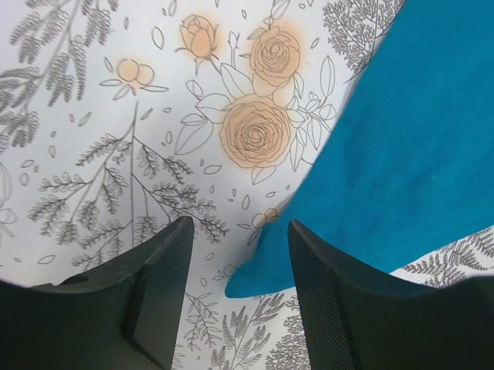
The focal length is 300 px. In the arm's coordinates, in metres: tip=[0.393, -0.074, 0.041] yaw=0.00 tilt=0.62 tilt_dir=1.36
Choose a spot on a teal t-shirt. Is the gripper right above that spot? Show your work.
Teal t-shirt: at (410, 139)
Spot straight below the gripper: (231, 206)
Offset right in the picture ≈ 0.104 m
Offset up in the picture ≈ 0.038 m
Picture right, in the arm's axes = (cos(yaw), sin(yaw)) = (cos(0.00), sin(0.00)) = (1.000, 0.000)
Picture up, in the arm's axes = (-sin(yaw), cos(yaw)) = (0.000, 1.000)
Move = offset right · picture right + offset up · picture up = 0.104 · (1.000, 0.000) + 0.038 · (0.000, 1.000) = (0.104, 0.038) m
Target = tip + move = (0.393, -0.074) + (0.104, 0.038) = (0.497, -0.036) m
Length of the move = √(0.104² + 0.038²) = 0.111 m
Lined up (within 0.02 m)? 0.111 ≥ 0.02, so no
